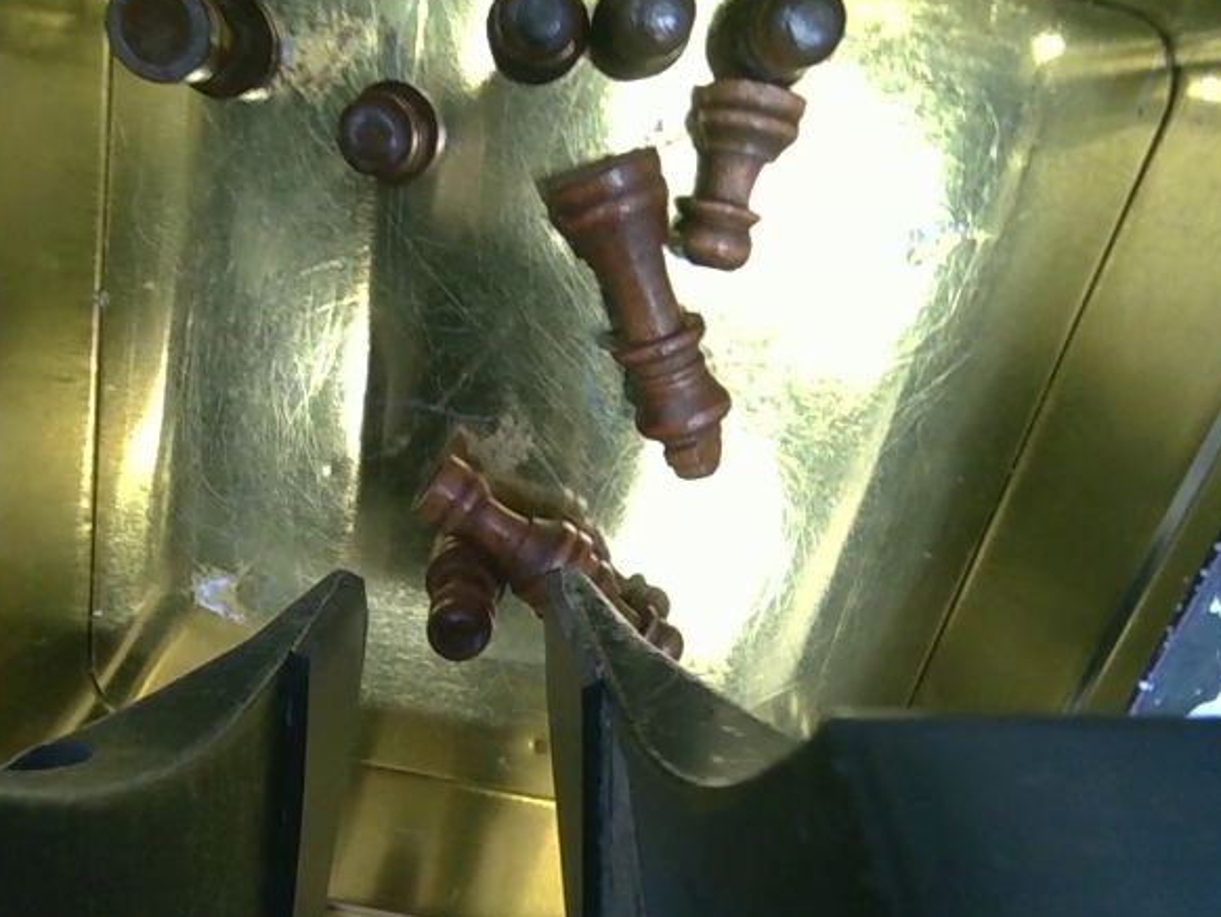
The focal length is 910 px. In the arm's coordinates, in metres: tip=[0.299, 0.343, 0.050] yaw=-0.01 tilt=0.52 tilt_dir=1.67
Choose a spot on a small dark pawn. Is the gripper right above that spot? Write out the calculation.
Small dark pawn: at (542, 34)
Spot straight below the gripper: (457, 548)
Offset right in the image ≈ 0.014 m
Offset up in the image ≈ 0.082 m
Image right, in the arm's axes = (cos(yaw), sin(yaw)) = (cos(-0.01), sin(-0.01)) = (1.000, -0.010)
Image up, in the arm's axes = (-sin(yaw), cos(yaw)) = (0.010, 1.000)
Move = offset right × image right + offset up × image up = 0.014 × (1.000, -0.010) + 0.082 × (0.010, 1.000) = (0.015, 0.082) m
New position = tip + move = (0.299, 0.343) + (0.015, 0.082) = (0.314, 0.425) m
Distance to move = √(0.015² + 0.082²) = 0.083 m
Lined up (within 0.02 m)? 0.083 ≥ 0.02, so no
